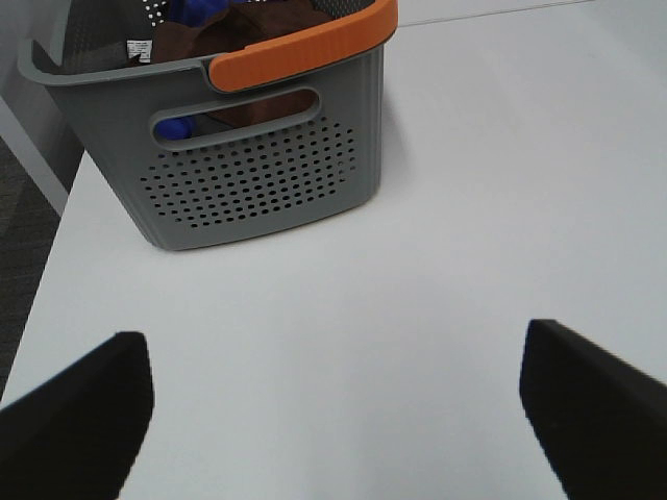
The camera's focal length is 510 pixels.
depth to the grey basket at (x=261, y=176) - 16.3 inches
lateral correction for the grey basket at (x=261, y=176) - 2.1 inches to the left
